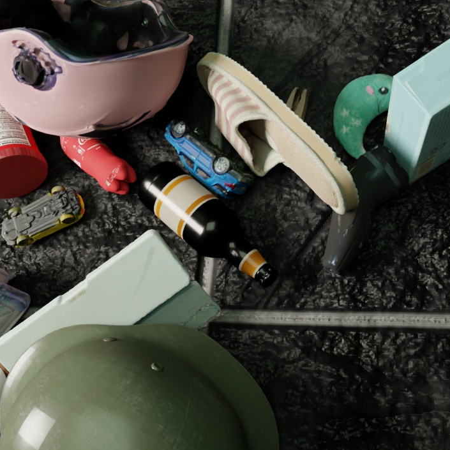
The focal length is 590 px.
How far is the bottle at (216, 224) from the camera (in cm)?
63.4
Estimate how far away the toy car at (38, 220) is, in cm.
71.3
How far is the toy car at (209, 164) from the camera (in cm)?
66.7
